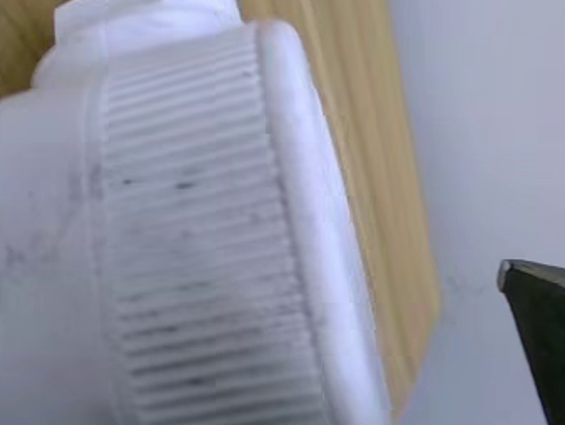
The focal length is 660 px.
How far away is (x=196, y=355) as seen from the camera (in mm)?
63

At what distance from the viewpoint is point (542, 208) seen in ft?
1.095

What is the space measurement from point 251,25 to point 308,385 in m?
0.039

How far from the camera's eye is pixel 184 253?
2.47 inches

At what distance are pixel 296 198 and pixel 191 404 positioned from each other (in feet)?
0.074

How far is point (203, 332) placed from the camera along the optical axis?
0.062 metres

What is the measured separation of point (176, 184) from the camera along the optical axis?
0.064 meters

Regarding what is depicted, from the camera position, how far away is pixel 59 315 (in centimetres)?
6.4

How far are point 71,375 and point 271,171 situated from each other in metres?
0.029

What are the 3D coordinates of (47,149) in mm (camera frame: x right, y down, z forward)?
(-25, -7, 68)

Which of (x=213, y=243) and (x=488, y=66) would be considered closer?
(x=213, y=243)

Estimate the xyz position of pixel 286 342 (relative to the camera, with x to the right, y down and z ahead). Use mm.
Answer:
(0, 12, 62)

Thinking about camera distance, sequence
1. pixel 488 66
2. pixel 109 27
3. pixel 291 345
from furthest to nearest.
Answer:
pixel 488 66 → pixel 109 27 → pixel 291 345

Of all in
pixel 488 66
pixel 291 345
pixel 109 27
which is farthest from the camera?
pixel 488 66

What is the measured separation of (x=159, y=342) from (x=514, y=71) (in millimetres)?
275

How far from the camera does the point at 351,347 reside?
63 millimetres

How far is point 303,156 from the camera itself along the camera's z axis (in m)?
0.064

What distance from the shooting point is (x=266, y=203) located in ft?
0.207

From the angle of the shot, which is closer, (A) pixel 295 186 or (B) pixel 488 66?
(A) pixel 295 186

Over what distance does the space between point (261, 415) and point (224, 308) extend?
0.44 inches

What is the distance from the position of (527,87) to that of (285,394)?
275 mm

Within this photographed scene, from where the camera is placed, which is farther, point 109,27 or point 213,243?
point 109,27

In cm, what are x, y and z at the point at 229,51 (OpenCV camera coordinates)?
(-0.6, -1.7, 7.0)
